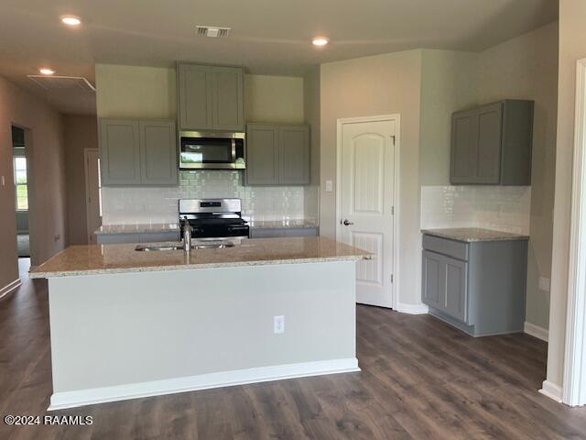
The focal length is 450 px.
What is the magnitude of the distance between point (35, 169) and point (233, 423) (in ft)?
18.2

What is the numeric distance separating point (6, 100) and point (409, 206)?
4.97 meters

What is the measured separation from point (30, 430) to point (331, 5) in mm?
3332

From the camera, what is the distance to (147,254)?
2951mm

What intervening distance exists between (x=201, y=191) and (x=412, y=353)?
9.87ft

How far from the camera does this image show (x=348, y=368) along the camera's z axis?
10.4 ft

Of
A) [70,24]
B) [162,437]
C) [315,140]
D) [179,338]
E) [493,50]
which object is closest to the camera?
[162,437]

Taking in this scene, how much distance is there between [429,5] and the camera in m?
3.29

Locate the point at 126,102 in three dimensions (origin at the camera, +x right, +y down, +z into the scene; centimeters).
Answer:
(-185, -131, 498)

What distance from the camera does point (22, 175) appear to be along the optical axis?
1030 cm

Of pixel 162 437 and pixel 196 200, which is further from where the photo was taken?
pixel 196 200

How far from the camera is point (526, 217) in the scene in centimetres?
399

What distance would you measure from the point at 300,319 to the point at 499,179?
85.2 inches

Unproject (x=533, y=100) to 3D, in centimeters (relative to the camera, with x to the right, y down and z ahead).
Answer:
(208, -103, 388)

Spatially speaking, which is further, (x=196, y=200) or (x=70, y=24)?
(x=196, y=200)

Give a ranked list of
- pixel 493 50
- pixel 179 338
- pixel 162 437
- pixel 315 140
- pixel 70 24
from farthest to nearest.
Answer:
pixel 315 140
pixel 493 50
pixel 70 24
pixel 179 338
pixel 162 437

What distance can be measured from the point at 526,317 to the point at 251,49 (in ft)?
11.7

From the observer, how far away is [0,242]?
17.4 feet

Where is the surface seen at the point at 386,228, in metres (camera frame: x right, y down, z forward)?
(0.98, 0.09, 4.66)

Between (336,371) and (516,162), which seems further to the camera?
(516,162)

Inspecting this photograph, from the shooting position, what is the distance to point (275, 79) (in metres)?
5.44

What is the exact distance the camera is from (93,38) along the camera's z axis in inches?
157

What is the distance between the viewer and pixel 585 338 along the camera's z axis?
2600 millimetres
